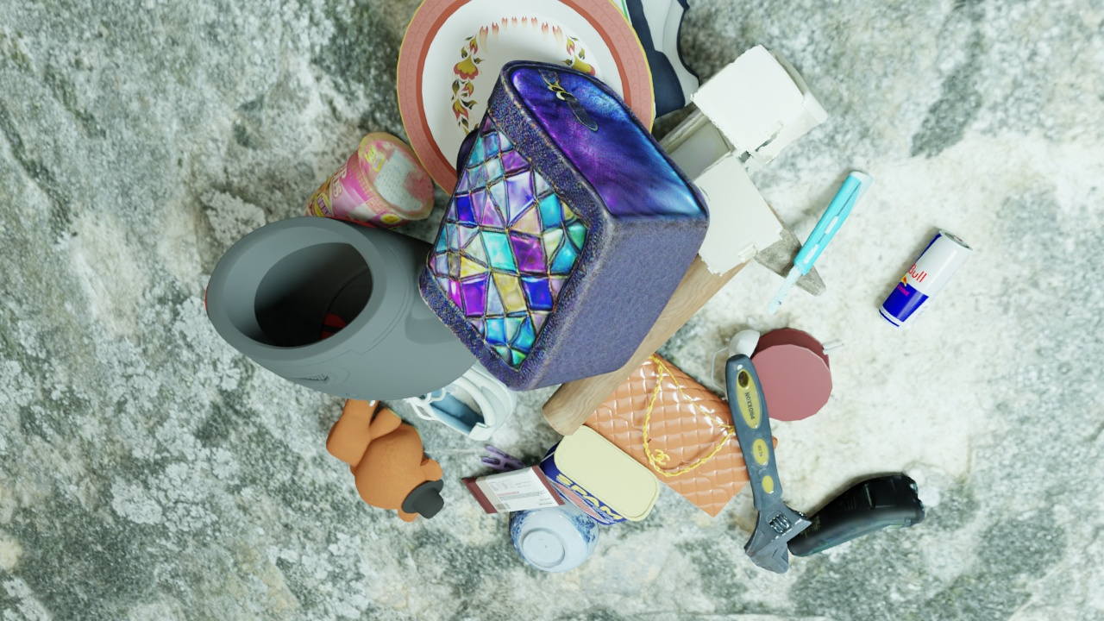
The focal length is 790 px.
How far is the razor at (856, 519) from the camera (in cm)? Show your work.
Edge pixels: (787, 544), (922, 504)
Physical span across the view ≈ 14.7 cm
Span in the image = √((922 − 787)² + (544 − 504)²) = 141 px
Distance from the camera = focal length × physical span ÷ span in the image = 790 × 14.7 ÷ 141 = 82.4 cm
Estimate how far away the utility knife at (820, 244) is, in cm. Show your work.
Edge pixels: (864, 173), (768, 312)
Physical span across the view ≈ 15.2 cm
Span in the image = √((864 − 768)² + (312 − 173)²) = 169 px
Distance from the camera = focal length × physical span ÷ span in the image = 790 × 15.2 ÷ 169 = 71.1 cm
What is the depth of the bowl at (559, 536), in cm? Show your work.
Edge pixels: (510, 535), (598, 535)
Physical span across the view ≈ 10.5 cm
Span in the image = 598 − 510 = 88 px
Distance from the camera = focal length × physical span ÷ span in the image = 790 × 10.5 ÷ 88 = 94.3 cm
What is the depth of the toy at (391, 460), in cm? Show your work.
Edge pixels: (345, 401), (429, 518)
Physical span across the view ≈ 16.9 cm
Span in the image = √((429 − 345)² + (518 − 401)²) = 144 px
Distance from the camera = focal length × physical span ÷ span in the image = 790 × 16.9 ÷ 144 = 92.7 cm
